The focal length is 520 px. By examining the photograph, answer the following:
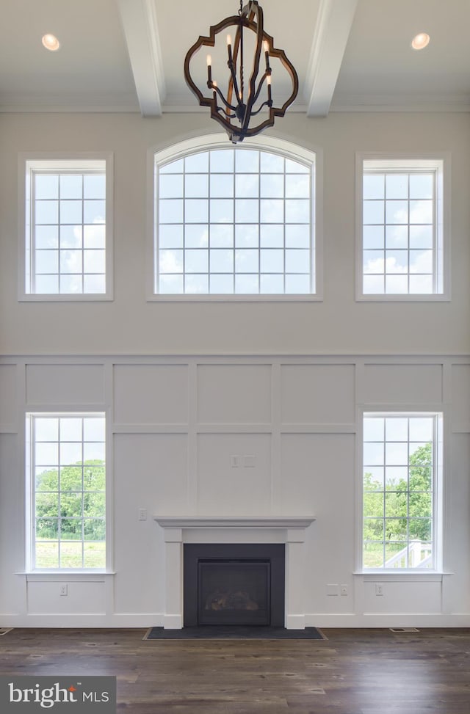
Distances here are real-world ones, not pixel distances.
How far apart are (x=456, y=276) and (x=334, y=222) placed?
1394 millimetres

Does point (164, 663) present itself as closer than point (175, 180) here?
Yes

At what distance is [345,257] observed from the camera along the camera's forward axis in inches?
215

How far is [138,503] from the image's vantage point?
17.5 ft

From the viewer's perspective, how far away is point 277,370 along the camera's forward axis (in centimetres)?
541

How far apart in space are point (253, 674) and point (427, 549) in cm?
228

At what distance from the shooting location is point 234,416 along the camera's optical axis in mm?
5410

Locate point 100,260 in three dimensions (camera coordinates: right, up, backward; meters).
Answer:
(-1.44, 1.04, -5.63)

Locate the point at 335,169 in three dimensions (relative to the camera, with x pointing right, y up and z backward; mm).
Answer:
(1055, 1956, -5473)

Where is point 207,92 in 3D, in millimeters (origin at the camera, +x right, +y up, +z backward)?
(-289, 2782, -5496)

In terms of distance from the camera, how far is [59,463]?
217 inches

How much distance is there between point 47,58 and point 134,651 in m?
5.60

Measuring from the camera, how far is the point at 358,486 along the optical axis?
5367 millimetres

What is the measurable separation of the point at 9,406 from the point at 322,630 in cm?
389

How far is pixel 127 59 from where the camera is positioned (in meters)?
5.03

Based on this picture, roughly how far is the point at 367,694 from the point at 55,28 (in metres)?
6.23

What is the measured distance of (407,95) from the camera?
540cm

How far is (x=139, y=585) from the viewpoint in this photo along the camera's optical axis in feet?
17.3

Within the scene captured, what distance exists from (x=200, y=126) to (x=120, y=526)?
13.8 ft
